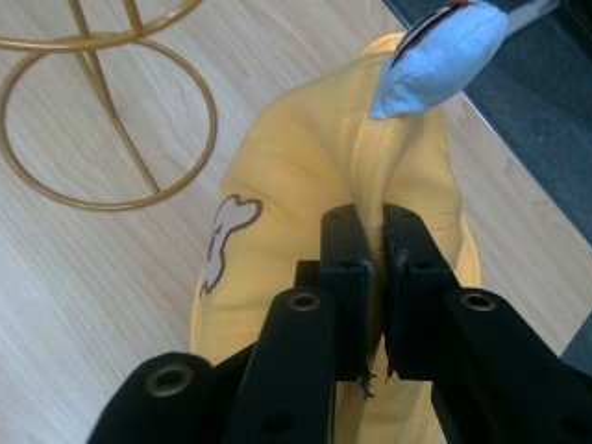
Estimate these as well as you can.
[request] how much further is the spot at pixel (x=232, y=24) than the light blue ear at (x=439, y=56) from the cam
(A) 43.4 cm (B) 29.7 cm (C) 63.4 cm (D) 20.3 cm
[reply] (B) 29.7 cm
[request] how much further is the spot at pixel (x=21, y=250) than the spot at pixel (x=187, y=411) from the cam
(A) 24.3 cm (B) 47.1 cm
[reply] (A) 24.3 cm
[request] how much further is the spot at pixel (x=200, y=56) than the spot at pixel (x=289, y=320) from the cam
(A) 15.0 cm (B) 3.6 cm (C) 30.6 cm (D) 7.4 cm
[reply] (C) 30.6 cm
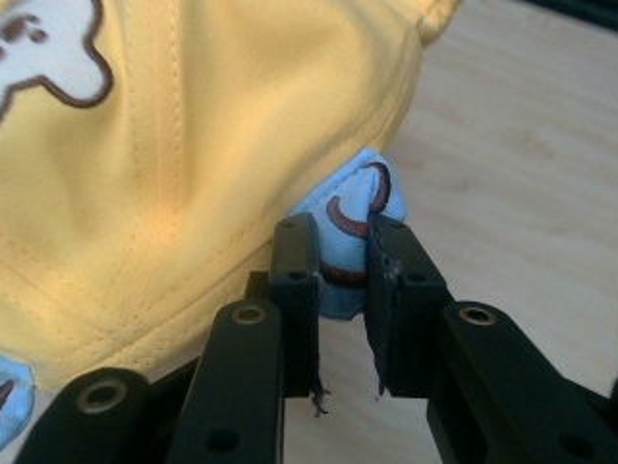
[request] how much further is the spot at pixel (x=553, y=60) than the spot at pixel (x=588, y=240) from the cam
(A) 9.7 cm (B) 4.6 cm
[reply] (A) 9.7 cm
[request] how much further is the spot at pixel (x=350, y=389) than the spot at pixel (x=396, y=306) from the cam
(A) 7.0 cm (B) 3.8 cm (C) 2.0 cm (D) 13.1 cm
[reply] (D) 13.1 cm
